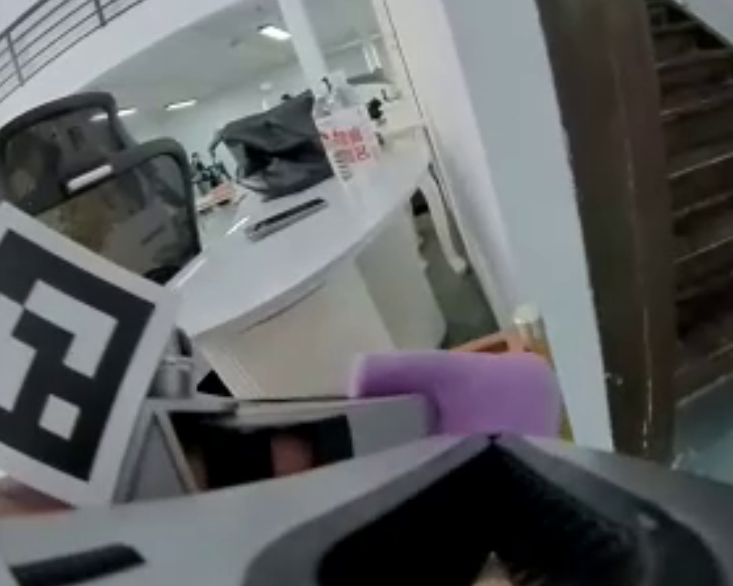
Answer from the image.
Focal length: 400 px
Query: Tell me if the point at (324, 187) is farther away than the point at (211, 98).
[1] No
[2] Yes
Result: 1
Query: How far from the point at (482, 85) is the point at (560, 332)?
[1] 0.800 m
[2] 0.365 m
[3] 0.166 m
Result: 2
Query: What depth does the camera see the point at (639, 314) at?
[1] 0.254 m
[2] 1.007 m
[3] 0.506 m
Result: 3
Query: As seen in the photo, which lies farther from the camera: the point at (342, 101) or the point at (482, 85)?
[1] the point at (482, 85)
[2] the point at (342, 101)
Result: 2
